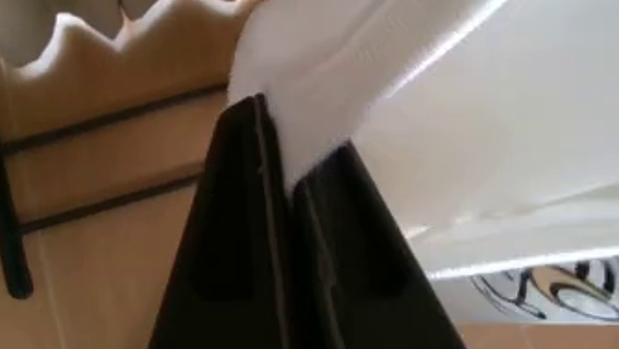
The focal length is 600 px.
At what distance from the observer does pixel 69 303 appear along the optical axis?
105.2cm

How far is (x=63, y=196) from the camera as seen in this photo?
1085 mm

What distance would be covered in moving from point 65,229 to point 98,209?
7.3 centimetres

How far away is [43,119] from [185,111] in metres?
0.280

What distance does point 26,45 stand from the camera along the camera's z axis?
1012 mm

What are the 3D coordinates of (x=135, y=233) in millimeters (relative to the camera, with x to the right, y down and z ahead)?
(-328, 110, 1098)

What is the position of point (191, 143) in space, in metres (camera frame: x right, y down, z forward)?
(-0.233, -0.062, 1.143)

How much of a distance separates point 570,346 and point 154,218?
0.798 m

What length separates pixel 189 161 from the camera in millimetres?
1135

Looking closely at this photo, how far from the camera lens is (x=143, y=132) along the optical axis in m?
1.135

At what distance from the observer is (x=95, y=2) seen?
0.962m

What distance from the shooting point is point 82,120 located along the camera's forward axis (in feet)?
3.674

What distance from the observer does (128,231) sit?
1.096 metres

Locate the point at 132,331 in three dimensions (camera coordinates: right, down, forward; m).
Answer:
(-0.322, 0.282, 1.061)

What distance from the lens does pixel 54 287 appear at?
1054mm
